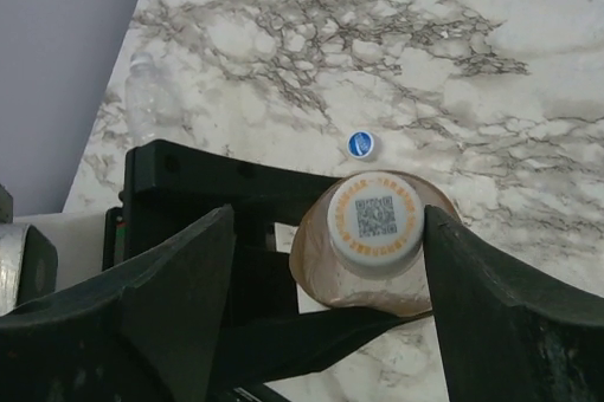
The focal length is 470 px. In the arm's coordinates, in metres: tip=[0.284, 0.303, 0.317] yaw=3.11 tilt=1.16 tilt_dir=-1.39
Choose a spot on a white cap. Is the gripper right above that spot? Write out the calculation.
White cap: at (376, 215)
Going straight down, the gripper lands at: (487, 252)
Error right in the picture ≈ 0.019 m (measured parallel to the ground, though from here the point appears left of the landing spot)
Error up in the picture ≈ 0.000 m
Picture right, in the arm's axes = (cos(yaw), sin(yaw)) = (cos(3.11), sin(3.11)) = (-1.000, 0.032)
Picture up, in the arm's axes = (-sin(yaw), cos(yaw)) = (-0.032, -1.000)
Move = error right * picture right + error up * picture up = 0.019 * (-1.000, 0.032) + 0.000 * (-0.032, -1.000) = (-0.019, 0.001) m
Target = tip + move = (0.284, 0.303) + (-0.019, 0.001) = (0.265, 0.304) m
Distance to move = sqrt((-0.019)^2 + 0.001^2) = 0.019 m
Lined up (within 0.02 m)? 0.019 < 0.02, so yes
